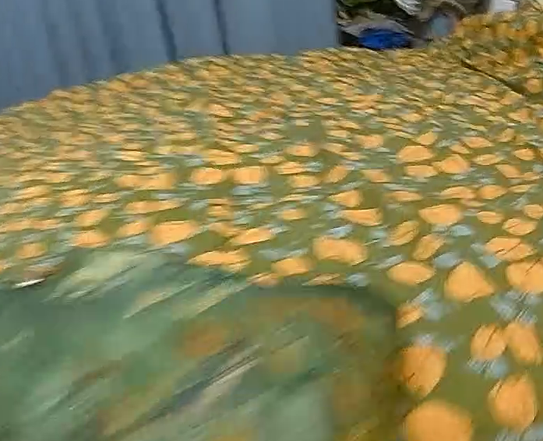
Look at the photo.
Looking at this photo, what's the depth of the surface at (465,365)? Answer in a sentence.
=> That's 299 millimeters.
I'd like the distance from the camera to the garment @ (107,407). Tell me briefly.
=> Somewhere near 229 millimeters.
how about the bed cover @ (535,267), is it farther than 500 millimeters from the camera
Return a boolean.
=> false
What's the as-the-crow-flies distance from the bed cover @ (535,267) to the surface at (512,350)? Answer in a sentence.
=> I get 125 millimeters.
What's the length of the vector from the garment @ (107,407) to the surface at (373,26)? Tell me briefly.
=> Approximately 2179 millimeters.
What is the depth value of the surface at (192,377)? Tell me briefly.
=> About 243 millimeters from the camera.
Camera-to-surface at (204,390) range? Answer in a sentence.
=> It's 235 millimeters away.
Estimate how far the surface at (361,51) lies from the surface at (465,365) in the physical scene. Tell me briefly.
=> Somewhere around 1363 millimeters.
